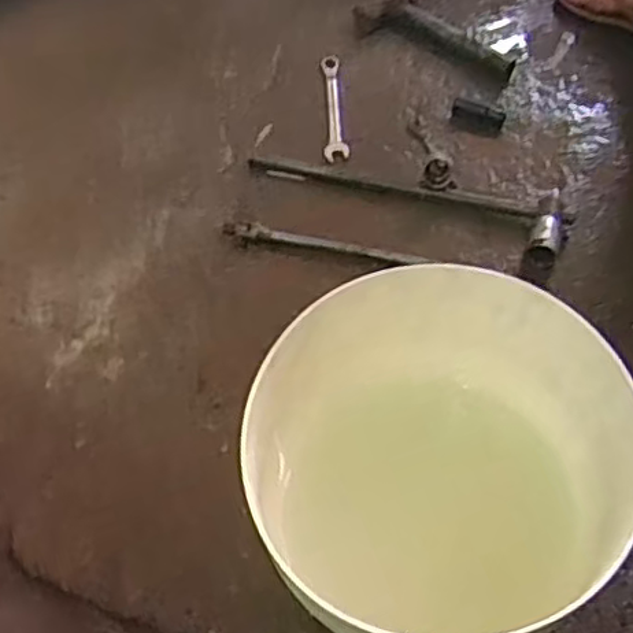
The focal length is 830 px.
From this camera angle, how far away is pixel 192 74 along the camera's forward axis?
1.240 meters

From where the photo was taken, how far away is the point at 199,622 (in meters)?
0.841

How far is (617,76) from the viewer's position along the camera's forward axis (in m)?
1.273

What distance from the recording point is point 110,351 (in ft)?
3.338

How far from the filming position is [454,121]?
117.1 cm

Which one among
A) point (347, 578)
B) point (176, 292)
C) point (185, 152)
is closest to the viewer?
point (347, 578)

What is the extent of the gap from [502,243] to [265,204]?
32.0 centimetres

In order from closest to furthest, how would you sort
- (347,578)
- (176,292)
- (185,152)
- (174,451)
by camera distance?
(347,578) → (174,451) → (176,292) → (185,152)

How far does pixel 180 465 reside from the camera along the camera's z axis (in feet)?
3.053

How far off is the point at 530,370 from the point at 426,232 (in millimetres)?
373

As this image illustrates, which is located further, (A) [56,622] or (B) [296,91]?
(B) [296,91]

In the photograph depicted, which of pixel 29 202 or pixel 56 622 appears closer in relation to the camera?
pixel 56 622

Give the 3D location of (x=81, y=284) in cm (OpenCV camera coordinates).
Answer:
(-29.8, -4.1, 107.0)

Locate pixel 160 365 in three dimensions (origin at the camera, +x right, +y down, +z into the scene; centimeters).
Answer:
(-18.6, 5.8, 100.6)

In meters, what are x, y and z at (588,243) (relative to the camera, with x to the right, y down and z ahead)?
(0.341, -0.092, 1.039)

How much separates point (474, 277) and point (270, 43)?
715 mm

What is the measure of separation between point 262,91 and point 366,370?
575mm

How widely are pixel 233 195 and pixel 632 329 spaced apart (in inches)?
21.30

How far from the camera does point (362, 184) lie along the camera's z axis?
1.111 m

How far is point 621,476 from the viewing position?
711 mm

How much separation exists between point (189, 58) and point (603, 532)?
2.940ft

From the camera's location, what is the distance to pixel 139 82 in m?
1.234
